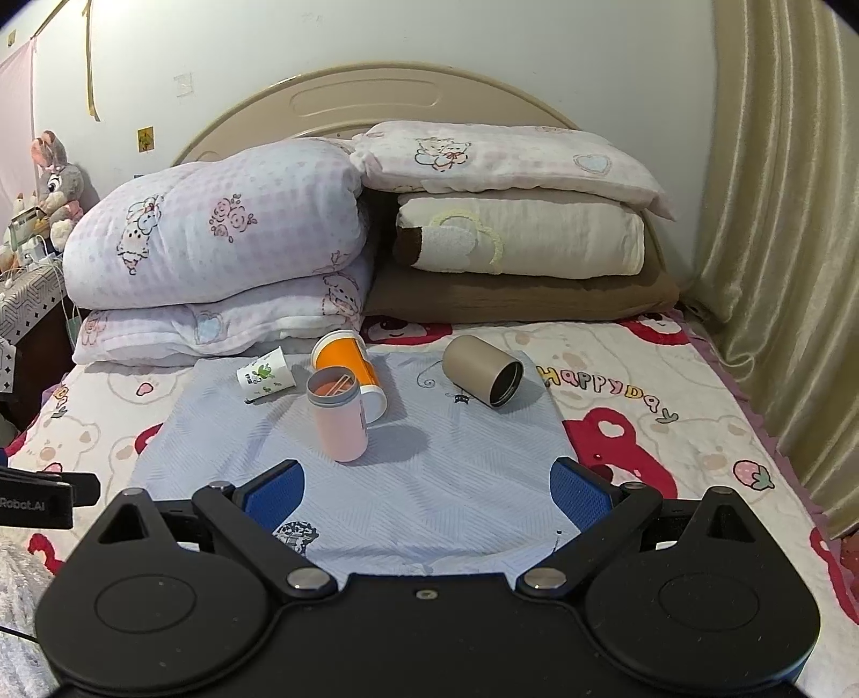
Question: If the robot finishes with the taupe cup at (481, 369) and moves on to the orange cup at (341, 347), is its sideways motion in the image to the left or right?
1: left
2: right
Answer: 1

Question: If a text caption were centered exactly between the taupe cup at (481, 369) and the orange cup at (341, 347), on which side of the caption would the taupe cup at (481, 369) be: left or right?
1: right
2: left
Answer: 1

